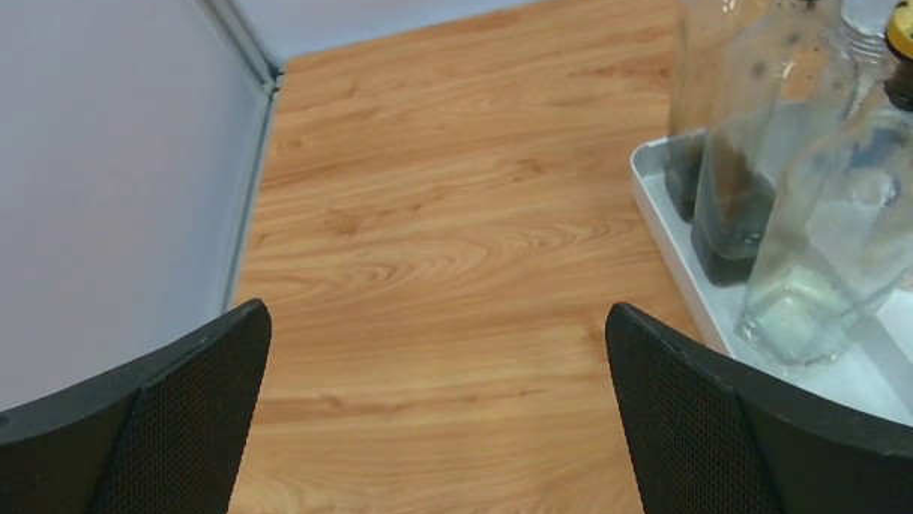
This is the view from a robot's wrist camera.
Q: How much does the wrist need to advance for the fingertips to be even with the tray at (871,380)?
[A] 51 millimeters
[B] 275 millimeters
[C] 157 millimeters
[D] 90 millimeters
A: D
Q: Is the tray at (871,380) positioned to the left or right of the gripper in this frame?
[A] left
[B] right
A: B
